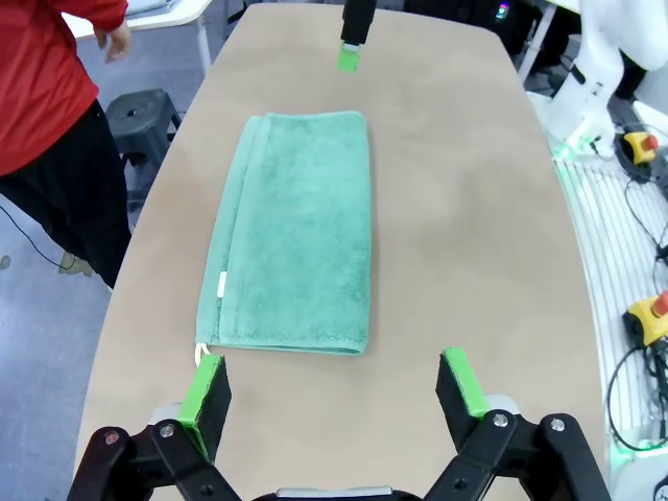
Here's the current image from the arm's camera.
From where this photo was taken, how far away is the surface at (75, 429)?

About 1.057 metres

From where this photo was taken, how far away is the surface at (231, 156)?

About 0.500 metres

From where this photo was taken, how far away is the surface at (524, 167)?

About 0.525 metres

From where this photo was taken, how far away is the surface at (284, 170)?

About 0.487 metres

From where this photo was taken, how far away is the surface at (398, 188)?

About 0.486 metres

